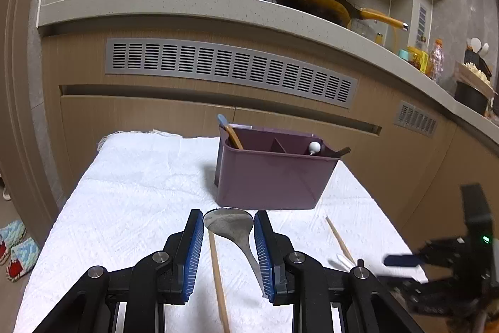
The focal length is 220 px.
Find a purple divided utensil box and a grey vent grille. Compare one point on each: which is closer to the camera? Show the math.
Purple divided utensil box: at (274, 173), depth ≈ 30.6 cm
Grey vent grille: at (135, 56), depth ≈ 40.0 cm
Depths: 30.6 < 40.0
Closer to the camera: purple divided utensil box
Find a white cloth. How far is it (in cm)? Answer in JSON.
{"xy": [137, 195], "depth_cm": 32.1}
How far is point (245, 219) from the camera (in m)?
0.14
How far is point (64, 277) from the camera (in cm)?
17.3
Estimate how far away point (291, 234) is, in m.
0.31
